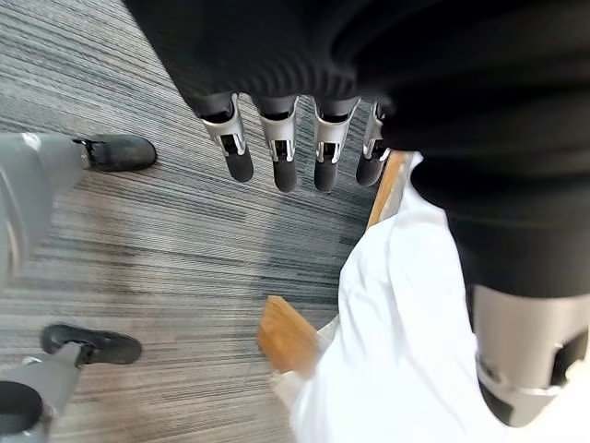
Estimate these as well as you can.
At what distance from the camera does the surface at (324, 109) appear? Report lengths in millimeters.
123 millimeters.
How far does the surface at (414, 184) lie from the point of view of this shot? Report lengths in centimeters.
7.6 centimeters.
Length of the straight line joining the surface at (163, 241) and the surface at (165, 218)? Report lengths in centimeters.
4.9 centimeters.
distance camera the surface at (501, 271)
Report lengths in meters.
0.064 meters.
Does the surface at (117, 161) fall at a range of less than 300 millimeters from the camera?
No.
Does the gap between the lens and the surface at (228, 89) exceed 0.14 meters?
No.
